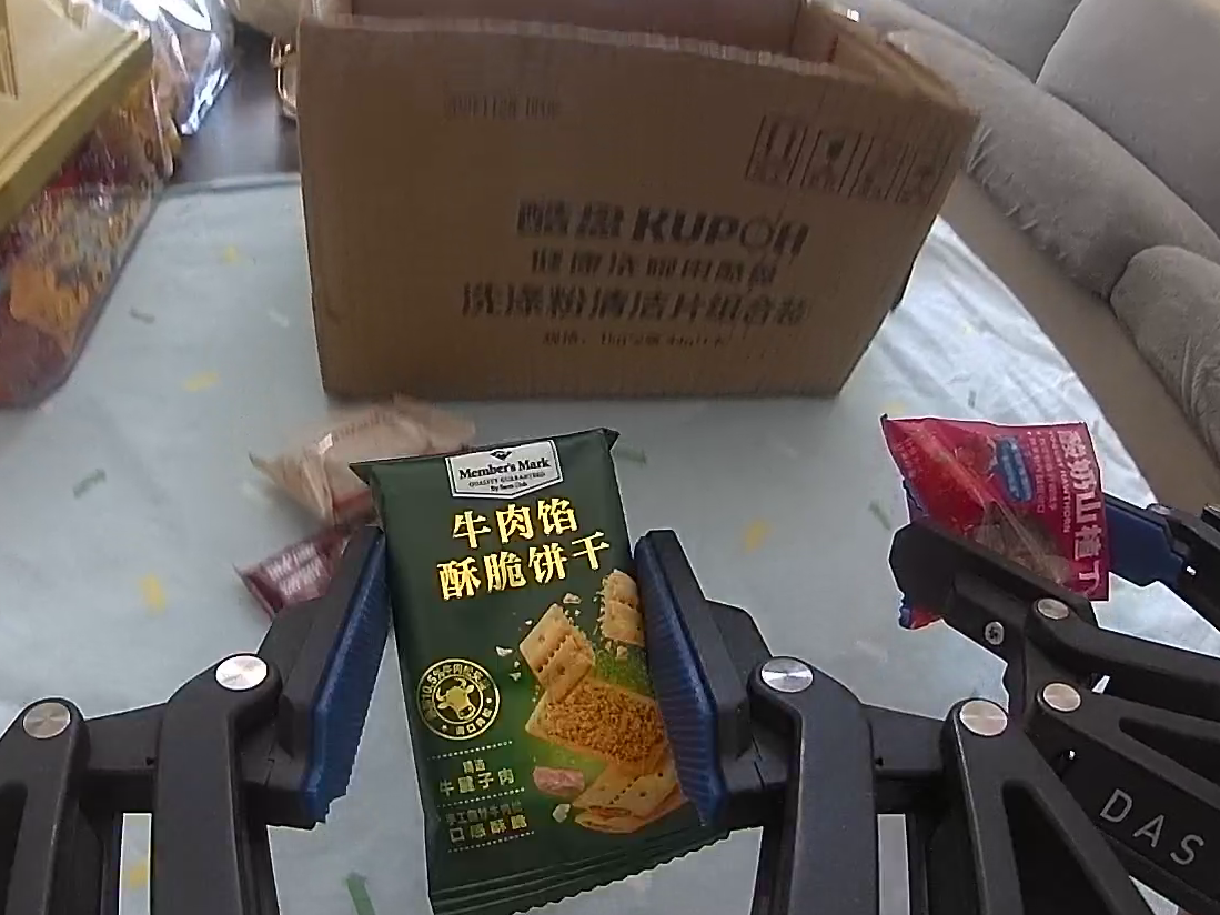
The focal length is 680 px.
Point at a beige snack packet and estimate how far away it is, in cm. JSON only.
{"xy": [313, 472], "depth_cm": 20.2}
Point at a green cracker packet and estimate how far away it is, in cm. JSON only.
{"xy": [548, 783], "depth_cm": 9.5}
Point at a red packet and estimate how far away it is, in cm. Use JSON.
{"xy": [1010, 488], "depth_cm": 13.0}
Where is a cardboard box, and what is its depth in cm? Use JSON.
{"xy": [573, 171], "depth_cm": 19.8}
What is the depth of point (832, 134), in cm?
19.2
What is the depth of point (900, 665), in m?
0.198
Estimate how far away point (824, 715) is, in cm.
6.7
